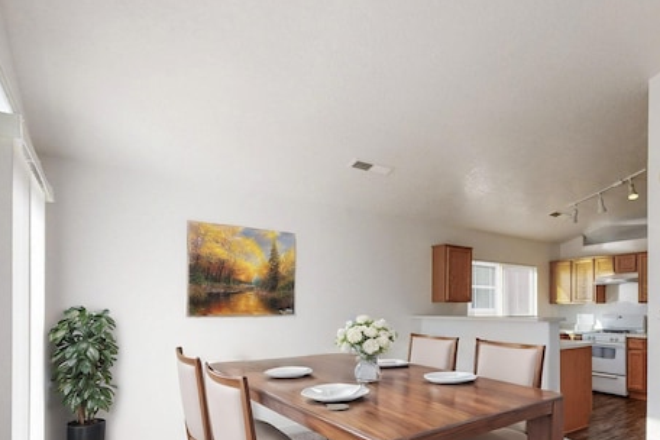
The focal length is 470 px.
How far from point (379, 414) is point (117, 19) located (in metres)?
2.27

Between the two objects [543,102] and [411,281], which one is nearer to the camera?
[543,102]

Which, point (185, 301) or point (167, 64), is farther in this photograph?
point (185, 301)

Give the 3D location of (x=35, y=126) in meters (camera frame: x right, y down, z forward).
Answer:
(-2.00, -0.63, 3.24)

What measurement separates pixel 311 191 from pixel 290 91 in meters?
1.64

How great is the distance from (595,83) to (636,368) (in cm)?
436

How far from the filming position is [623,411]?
201 inches

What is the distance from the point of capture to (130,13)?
2388mm

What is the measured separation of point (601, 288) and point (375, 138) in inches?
204

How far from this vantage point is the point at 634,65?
10.9ft

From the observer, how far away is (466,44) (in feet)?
9.54

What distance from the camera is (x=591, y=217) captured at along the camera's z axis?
6317 millimetres

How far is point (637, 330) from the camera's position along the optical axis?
255 inches

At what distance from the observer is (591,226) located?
268 inches

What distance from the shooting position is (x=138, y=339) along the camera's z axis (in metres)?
3.79

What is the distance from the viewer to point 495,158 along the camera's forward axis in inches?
170

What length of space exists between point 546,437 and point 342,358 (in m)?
1.68

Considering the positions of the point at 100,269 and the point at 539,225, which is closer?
the point at 100,269

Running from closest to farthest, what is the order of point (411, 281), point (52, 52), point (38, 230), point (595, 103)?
point (52, 52), point (38, 230), point (595, 103), point (411, 281)

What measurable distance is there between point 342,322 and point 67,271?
106 inches

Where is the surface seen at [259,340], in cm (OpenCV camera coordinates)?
(-67, 116, 439)

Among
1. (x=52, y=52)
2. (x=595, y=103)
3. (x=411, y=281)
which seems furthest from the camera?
(x=411, y=281)

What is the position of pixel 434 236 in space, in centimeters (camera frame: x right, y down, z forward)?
(137, 23, 608)
